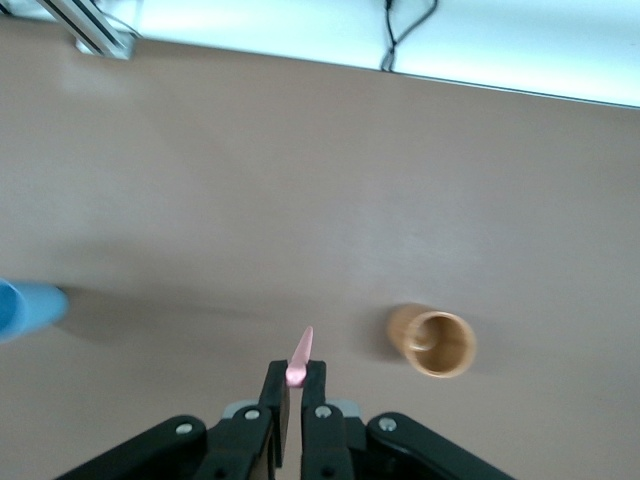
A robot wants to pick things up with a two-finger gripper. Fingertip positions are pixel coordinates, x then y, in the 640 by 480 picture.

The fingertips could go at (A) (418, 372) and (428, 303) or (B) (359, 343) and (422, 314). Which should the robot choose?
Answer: A

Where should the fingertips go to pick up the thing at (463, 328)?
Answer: [[399, 352], [434, 303]]

